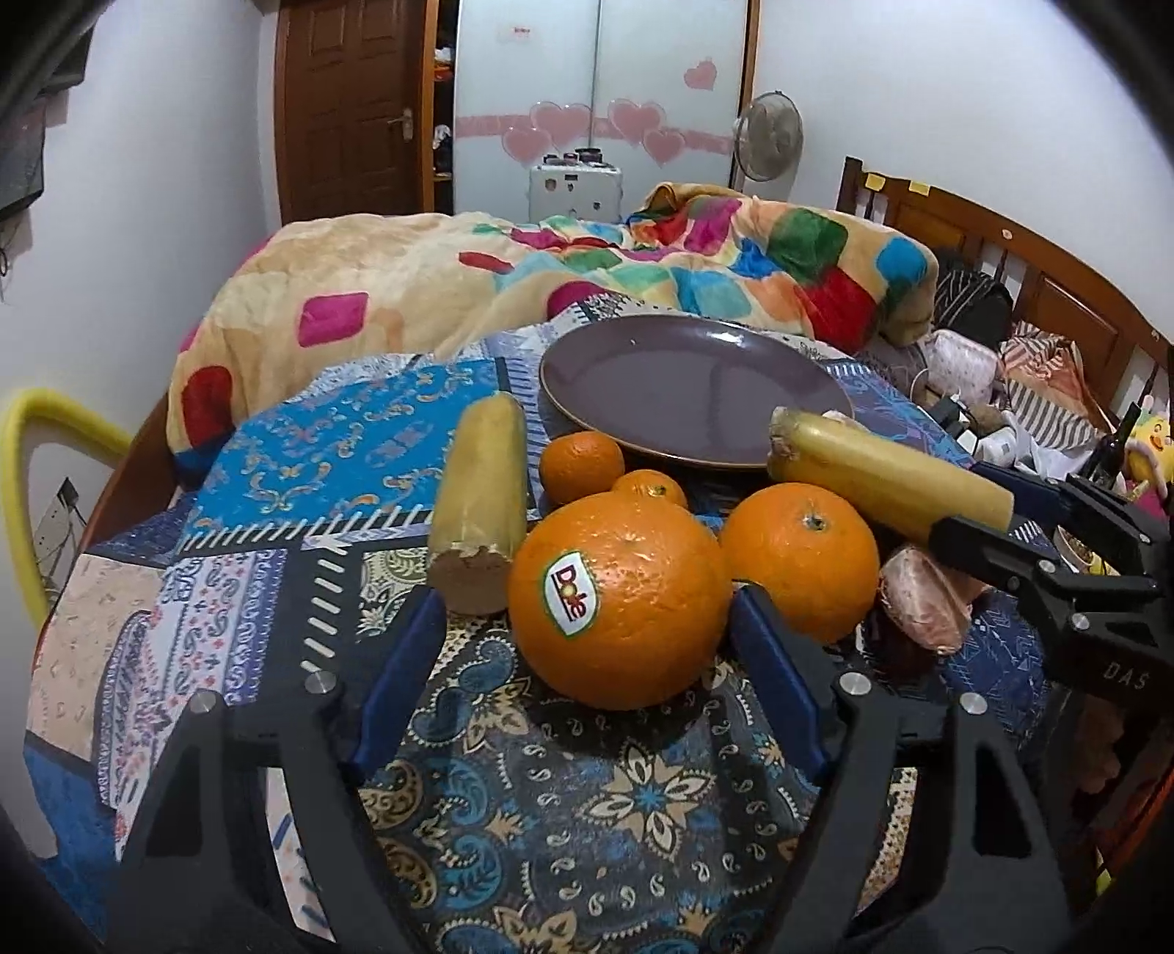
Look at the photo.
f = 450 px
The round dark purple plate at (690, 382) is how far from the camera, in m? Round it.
Approximately 0.29 metres.
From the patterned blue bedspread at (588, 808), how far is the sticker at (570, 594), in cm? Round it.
Approximately 6 centimetres.
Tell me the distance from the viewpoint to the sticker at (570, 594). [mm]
Approximately 106 millimetres.
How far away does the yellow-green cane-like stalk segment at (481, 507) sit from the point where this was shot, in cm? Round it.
Approximately 15 centimetres.
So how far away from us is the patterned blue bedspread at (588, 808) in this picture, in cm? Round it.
Approximately 10 centimetres.
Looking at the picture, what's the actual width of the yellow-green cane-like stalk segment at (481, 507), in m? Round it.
Approximately 0.04 metres.
